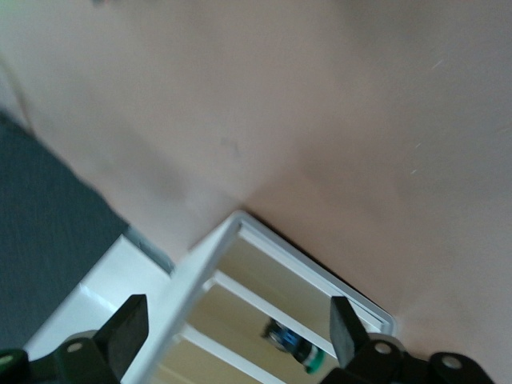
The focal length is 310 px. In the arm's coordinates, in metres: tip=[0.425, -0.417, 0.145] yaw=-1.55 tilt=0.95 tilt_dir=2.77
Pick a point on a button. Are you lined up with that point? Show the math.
Button: at (294, 348)
Spot straight below the gripper: (335, 134)
Error right in the image: about 0.034 m (as if seen from straight overhead; perspective puts the point's pixel left of the landing spot)
Error up in the image: about -0.260 m
Image right, in the arm's axes = (cos(yaw), sin(yaw)) = (cos(-1.55), sin(-1.55)) = (0.021, -1.000)
Image up, in the arm's axes = (-sin(yaw), cos(yaw)) = (1.000, 0.021)
Move = error right * image right + error up * image up = 0.034 * (0.021, -1.000) + (-0.260) * (1.000, 0.021) = (-0.259, -0.039) m
Target = tip + move = (0.425, -0.417) + (-0.259, -0.039) = (0.166, -0.456) m
Length of the move = sqrt((-0.259)^2 + (-0.039)^2) = 0.262 m
Lined up (within 0.02 m)? 0.262 >= 0.02, so no
